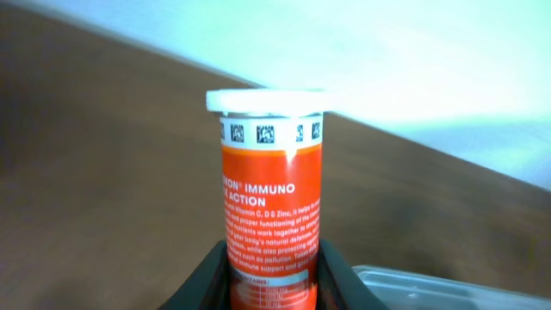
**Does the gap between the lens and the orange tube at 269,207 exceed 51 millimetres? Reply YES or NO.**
YES.

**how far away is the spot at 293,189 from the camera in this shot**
The spot at 293,189 lies at roughly 74 millimetres from the camera.

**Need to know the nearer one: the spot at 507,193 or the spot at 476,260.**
Of the spot at 507,193 and the spot at 476,260, the one in front from the camera's view is the spot at 476,260.

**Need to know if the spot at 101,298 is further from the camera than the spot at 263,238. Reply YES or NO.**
YES.

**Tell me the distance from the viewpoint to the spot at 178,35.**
From where the picture was taken, the spot at 178,35 is about 423 millimetres away.

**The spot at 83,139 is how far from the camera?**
The range from the camera to the spot at 83,139 is 322 millimetres.

